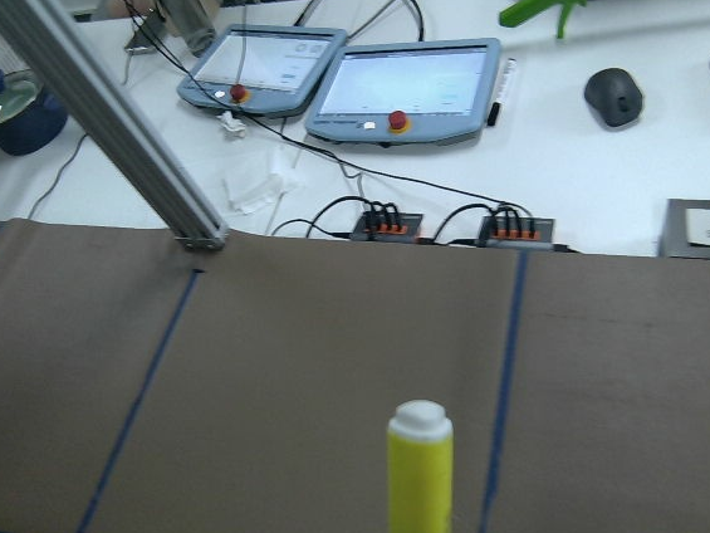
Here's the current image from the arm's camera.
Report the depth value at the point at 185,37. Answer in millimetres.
Looking through the camera, the point at 185,37 is about 1215mm away.
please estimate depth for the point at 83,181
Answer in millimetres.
The distance between the camera and the point at 83,181 comes out to 1113mm.
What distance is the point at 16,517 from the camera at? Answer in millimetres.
From the viewpoint of this photo, the point at 16,517 is 628mm away.
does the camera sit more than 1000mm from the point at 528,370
No.
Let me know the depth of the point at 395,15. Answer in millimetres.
In camera coordinates, the point at 395,15 has a depth of 1114mm.
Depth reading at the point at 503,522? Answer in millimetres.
The distance from the camera to the point at 503,522 is 491mm.
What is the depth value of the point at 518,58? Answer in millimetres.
Looking through the camera, the point at 518,58 is about 959mm away.
